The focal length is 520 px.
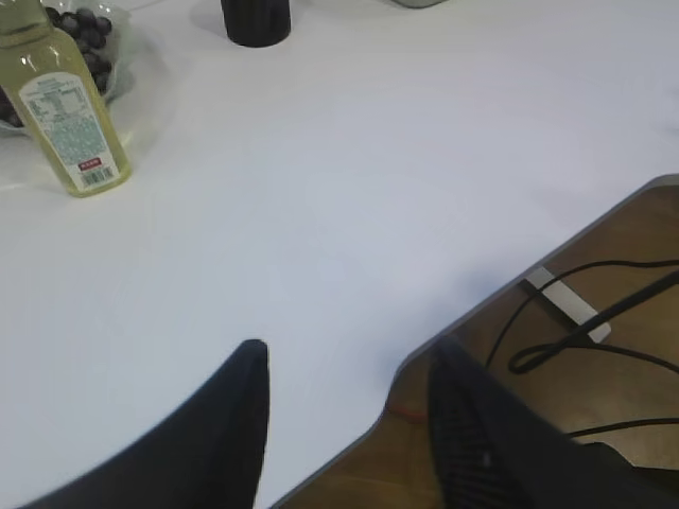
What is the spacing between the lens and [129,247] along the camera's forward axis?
445 mm

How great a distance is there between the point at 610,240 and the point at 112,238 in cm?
131.8

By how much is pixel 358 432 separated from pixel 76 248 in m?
0.280

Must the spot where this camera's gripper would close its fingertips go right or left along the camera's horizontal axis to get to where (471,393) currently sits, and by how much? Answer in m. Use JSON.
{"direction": "right", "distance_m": 0.021}

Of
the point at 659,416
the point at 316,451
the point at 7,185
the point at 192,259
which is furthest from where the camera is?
the point at 659,416

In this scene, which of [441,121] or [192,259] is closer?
[192,259]

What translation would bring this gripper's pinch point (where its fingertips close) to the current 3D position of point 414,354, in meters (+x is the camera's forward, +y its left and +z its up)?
(0.265, -0.052, -0.055)

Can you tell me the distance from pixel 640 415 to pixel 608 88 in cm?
90.5

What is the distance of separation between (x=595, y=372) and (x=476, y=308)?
0.993 meters

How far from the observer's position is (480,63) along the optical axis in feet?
1.976

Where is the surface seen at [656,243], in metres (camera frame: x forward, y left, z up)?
(1.396, -0.836, -0.016)

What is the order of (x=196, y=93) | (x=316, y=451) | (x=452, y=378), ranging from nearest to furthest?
(x=452, y=378) < (x=316, y=451) < (x=196, y=93)

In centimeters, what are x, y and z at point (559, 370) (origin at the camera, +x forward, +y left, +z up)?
(123.6, -51.4, -31.3)

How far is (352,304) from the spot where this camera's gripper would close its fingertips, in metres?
0.289

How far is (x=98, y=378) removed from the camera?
375mm

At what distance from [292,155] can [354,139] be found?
2.59 inches

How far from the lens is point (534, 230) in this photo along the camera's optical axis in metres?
0.454

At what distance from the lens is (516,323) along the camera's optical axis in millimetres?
1275

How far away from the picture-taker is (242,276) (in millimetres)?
426

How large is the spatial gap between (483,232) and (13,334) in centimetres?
38.2

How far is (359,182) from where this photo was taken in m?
0.489

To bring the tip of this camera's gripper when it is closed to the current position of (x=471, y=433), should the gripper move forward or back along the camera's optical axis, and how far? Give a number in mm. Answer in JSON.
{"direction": "back", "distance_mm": 32}

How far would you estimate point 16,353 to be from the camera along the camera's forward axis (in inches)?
15.26

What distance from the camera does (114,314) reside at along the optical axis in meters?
0.406

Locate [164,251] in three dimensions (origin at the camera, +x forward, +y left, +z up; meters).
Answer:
(0.442, 0.148, -0.012)

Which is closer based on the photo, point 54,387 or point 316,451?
point 316,451

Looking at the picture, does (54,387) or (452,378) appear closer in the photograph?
(452,378)
